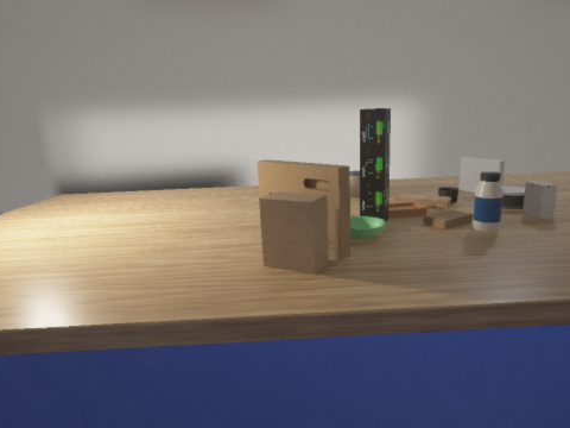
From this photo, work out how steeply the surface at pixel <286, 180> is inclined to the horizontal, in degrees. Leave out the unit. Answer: 90
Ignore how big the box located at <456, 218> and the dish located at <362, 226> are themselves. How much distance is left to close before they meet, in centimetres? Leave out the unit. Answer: 9.0
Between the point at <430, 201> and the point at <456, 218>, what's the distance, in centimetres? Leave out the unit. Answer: 14.8
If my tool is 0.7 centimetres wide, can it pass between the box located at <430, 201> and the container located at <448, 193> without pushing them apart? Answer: yes
